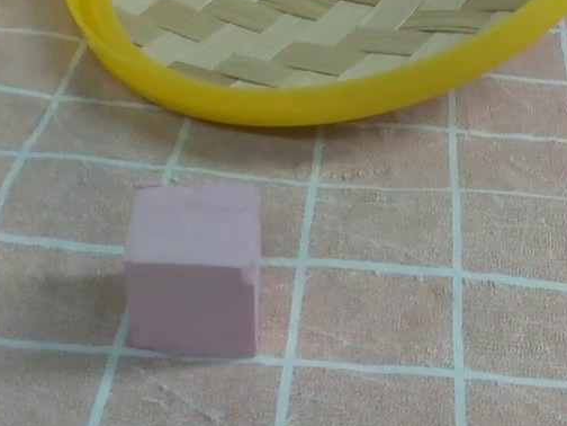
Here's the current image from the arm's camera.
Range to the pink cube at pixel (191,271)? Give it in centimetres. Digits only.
26.7
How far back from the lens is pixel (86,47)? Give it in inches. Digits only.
16.2
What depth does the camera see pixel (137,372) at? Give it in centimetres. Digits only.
28.3
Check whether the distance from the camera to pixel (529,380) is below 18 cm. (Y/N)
N
